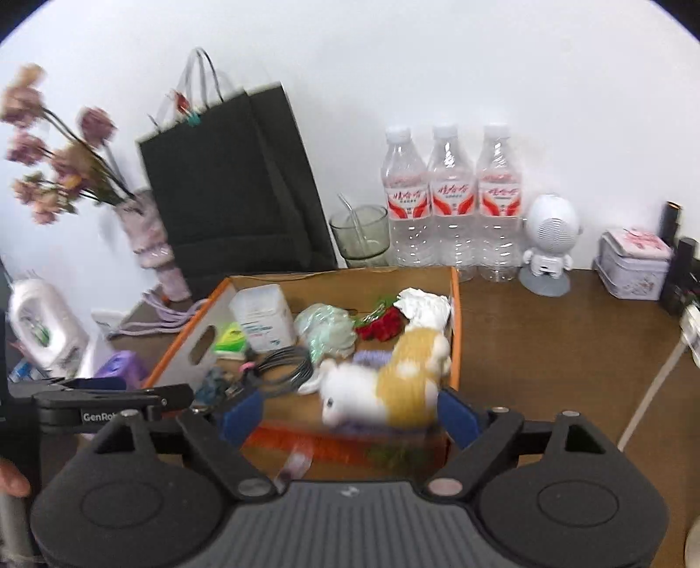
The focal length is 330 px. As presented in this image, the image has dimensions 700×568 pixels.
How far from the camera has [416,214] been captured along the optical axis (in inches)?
16.11

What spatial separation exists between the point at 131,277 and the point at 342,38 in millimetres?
832

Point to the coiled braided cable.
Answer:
(285, 365)

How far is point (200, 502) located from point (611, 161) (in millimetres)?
525

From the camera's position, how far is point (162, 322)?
1.824ft

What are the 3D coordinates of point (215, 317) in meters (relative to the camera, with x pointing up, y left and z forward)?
(-0.003, 0.191, 0.428)

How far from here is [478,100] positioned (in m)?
0.324

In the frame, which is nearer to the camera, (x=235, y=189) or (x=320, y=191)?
(x=235, y=189)

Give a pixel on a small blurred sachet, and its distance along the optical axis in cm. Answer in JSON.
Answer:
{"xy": [298, 465], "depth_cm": 28.3}

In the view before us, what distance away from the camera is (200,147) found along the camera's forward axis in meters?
0.367

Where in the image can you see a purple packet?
(372, 358)

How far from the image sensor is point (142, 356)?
0.489m

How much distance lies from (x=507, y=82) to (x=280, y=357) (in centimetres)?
45.7

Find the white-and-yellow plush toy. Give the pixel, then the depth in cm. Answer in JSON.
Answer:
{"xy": [394, 385], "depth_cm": 27.3}

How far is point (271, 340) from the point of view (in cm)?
39.7

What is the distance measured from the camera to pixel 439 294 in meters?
0.387

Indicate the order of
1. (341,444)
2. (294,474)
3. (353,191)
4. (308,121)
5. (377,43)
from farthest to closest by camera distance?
1. (353,191)
2. (308,121)
3. (377,43)
4. (294,474)
5. (341,444)

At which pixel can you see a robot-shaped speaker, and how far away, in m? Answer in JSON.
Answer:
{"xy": [549, 236], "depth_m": 0.349}

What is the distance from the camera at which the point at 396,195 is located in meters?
0.399

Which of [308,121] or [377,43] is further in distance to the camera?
[308,121]

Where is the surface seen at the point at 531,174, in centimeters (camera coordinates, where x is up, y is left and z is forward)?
(19.2, -24.6, 36.5)

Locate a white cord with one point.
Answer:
(648, 393)

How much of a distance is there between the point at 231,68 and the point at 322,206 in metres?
0.279
